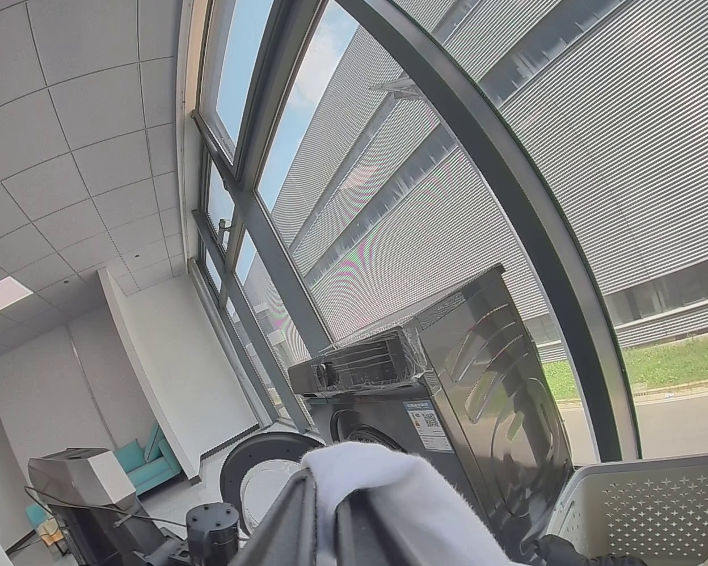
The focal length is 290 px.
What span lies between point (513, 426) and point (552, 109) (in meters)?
0.706

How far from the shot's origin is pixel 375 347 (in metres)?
0.508

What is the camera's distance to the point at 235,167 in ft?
5.789

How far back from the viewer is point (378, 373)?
0.515m

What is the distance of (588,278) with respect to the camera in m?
0.615

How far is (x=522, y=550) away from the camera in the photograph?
455mm

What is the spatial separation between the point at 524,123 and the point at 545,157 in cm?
9.6

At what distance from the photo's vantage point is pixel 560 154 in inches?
23.48

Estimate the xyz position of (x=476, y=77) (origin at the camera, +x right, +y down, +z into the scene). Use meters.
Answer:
(0.323, -0.538, 0.667)

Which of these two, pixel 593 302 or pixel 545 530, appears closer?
pixel 545 530

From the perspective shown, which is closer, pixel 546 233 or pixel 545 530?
pixel 545 530

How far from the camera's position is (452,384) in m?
0.484

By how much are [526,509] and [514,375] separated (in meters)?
0.319

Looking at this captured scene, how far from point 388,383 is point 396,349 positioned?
0.234ft

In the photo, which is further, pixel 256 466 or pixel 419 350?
pixel 256 466

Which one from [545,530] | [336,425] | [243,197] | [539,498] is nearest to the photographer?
[545,530]

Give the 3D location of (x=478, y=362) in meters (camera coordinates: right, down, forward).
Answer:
(0.237, 0.145, 0.525)

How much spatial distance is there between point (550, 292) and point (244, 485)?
42.02 inches

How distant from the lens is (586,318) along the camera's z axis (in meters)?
0.554

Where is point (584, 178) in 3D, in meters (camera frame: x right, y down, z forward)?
(0.527, -0.247, 0.572)

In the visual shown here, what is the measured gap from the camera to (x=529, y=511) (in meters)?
0.502

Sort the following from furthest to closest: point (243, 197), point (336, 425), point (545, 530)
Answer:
1. point (243, 197)
2. point (336, 425)
3. point (545, 530)

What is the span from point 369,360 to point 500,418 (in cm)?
29.4
